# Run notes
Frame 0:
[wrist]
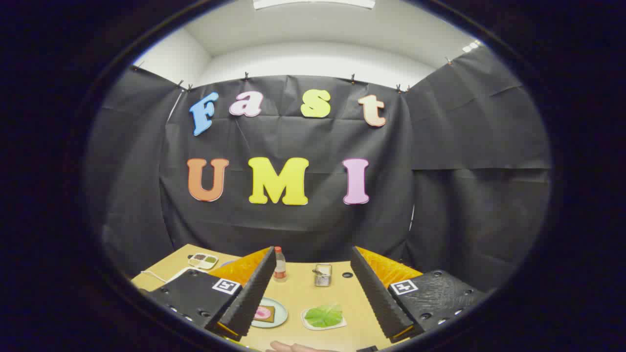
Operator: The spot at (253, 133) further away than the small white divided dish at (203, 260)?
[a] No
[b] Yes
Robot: [b]
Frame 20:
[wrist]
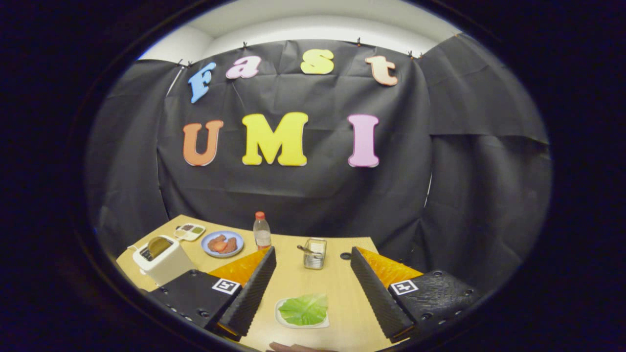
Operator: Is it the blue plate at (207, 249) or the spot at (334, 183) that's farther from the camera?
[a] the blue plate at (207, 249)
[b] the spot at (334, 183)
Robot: [b]
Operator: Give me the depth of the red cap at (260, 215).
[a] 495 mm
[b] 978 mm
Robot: [a]
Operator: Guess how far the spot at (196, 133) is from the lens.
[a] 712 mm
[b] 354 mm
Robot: [a]
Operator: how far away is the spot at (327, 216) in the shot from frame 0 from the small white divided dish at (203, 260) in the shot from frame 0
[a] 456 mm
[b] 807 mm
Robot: [b]
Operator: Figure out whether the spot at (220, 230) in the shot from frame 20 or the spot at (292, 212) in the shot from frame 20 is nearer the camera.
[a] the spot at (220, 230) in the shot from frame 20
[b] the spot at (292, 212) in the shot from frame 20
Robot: [a]
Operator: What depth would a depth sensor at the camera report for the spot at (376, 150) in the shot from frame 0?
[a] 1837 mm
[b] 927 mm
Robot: [b]
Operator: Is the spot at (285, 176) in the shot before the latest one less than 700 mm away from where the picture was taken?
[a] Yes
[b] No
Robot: [b]
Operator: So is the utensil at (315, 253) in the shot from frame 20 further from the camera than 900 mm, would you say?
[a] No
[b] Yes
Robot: [a]
